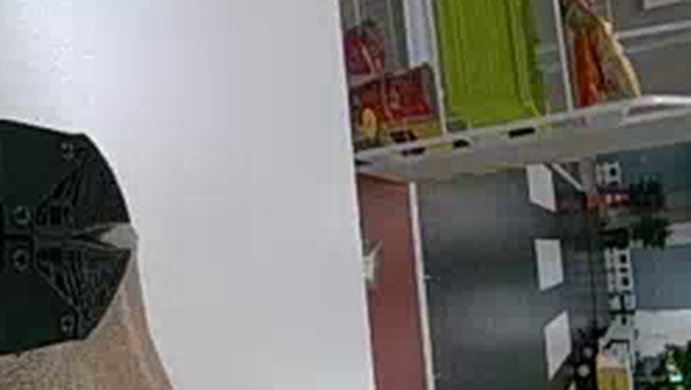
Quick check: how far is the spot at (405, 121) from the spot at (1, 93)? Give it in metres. 1.340 meters
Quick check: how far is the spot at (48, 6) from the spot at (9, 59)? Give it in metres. 0.037 meters
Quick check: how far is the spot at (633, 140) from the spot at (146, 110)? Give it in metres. 2.393 meters
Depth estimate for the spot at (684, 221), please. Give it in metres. 12.022 meters
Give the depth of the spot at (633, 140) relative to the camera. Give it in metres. 2.372 meters
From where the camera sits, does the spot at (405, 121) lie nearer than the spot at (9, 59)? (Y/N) N
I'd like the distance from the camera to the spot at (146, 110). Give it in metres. 0.319 meters
